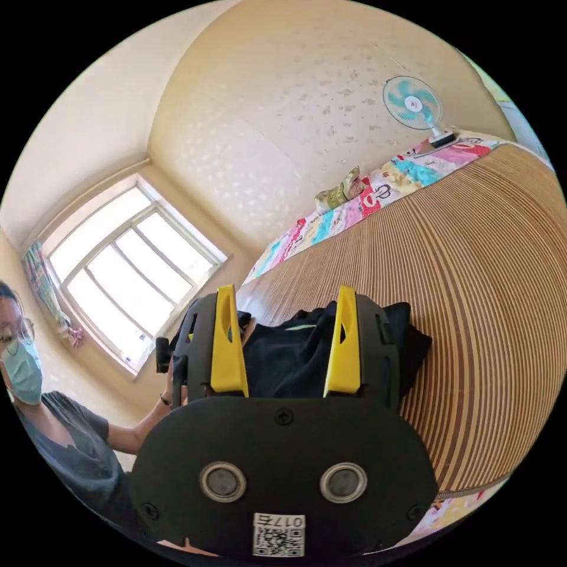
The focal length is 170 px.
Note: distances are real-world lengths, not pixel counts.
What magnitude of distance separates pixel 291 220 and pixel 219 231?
1.18 meters

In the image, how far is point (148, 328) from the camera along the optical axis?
1.60 meters

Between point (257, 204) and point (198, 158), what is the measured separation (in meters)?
1.05

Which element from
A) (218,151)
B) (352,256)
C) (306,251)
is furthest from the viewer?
(218,151)

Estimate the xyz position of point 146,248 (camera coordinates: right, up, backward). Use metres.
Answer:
(-1.935, 0.573, -1.817)

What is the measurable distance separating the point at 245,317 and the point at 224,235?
1.92 m

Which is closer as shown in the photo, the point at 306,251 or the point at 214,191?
the point at 306,251

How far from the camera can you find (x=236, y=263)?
2.35m

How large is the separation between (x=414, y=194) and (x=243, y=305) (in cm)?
122.7

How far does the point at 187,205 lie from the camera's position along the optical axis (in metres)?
2.09

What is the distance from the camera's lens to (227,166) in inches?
61.70

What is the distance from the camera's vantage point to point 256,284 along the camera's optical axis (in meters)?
1.29

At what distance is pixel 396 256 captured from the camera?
0.41 meters

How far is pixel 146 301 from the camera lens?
1676mm

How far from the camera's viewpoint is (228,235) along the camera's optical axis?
7.796ft

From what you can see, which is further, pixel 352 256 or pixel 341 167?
pixel 341 167

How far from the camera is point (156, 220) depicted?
2.00 meters

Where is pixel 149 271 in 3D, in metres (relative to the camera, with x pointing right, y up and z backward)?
(-1.811, 0.247, -1.791)

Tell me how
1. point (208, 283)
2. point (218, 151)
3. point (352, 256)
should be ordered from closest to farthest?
point (352, 256)
point (218, 151)
point (208, 283)

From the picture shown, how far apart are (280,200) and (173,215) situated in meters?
1.72

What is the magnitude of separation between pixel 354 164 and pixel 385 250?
1237 millimetres

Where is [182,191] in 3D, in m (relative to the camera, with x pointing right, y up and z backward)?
(-1.592, 1.539, -2.040)

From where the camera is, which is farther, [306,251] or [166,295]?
[166,295]
